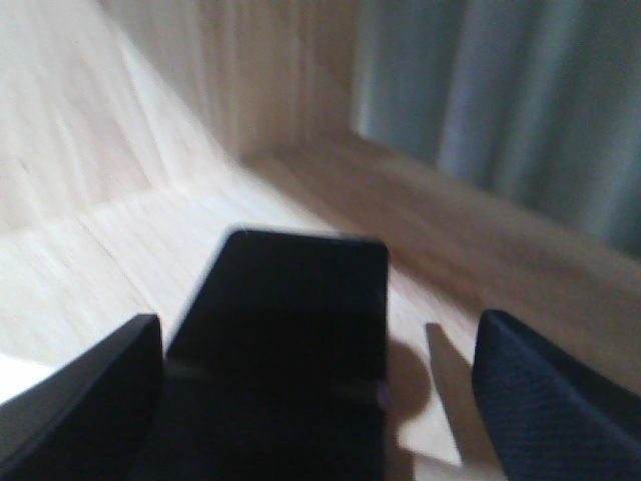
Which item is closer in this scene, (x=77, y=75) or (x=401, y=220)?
(x=77, y=75)

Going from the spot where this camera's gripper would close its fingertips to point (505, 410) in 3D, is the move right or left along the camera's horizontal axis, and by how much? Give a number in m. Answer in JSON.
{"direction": "right", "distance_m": 0.038}

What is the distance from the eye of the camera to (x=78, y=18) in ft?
0.713

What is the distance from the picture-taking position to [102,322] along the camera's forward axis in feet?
0.648

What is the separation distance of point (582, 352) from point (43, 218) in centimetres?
24.7

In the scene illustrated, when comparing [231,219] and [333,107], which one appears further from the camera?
[333,107]

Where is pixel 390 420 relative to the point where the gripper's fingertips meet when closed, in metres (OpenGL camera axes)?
(0.022, -0.034, -0.043)

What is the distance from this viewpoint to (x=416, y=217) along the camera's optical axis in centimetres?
27.0

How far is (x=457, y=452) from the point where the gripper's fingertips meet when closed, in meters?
0.069

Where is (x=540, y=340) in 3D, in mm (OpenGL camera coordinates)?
(44, -23, -101)

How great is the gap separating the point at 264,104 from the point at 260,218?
0.265ft

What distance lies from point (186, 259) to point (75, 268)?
1.90 inches

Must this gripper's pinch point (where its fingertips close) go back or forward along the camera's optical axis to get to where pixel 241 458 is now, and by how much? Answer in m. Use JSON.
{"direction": "forward", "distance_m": 0.024}

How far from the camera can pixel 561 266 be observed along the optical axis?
0.238 m

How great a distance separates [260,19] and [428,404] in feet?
0.722

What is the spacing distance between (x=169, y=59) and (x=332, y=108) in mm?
125

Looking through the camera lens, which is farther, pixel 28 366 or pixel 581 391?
pixel 28 366

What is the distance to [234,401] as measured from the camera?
0.161m

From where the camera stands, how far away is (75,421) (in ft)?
0.259

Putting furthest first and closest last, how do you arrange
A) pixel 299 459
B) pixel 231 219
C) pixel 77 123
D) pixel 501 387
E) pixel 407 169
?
pixel 407 169, pixel 231 219, pixel 77 123, pixel 299 459, pixel 501 387

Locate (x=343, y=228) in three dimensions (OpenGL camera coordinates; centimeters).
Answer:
(1.1, -0.1, -25.9)

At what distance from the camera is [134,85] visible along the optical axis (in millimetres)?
246

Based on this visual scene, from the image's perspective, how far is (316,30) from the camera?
1.009 ft

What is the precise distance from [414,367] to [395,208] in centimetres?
11.3

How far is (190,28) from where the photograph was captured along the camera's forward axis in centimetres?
25.3

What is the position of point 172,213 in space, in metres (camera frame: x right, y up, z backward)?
(-0.080, 0.007, -0.264)

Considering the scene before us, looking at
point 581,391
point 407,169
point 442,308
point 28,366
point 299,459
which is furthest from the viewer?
point 407,169
